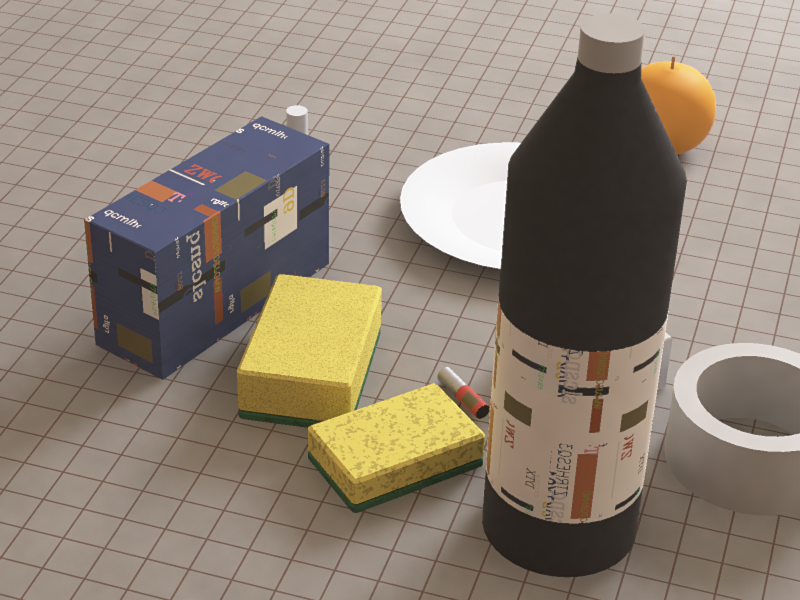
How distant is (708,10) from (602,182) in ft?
2.548

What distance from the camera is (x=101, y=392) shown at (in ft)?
3.506

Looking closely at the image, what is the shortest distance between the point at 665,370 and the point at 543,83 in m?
0.408

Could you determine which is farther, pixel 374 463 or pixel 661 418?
pixel 661 418

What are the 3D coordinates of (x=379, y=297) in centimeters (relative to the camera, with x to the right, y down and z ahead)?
(-1.3, -0.2, 109.9)

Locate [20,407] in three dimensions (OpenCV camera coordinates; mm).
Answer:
(-232, 66, 1054)

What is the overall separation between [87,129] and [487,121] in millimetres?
313

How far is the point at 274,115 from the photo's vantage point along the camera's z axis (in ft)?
4.464

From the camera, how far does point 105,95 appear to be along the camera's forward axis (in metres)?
1.380

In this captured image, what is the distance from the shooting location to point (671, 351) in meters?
1.120

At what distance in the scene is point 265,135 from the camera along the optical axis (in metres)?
1.141

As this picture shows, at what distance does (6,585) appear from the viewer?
0.930 metres

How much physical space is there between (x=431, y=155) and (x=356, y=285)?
0.786 ft

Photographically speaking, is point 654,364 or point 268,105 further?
point 268,105

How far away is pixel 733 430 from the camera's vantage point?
0.979 meters

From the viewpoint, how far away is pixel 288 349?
1048 millimetres

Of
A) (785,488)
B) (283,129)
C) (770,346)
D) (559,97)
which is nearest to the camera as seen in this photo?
(559,97)
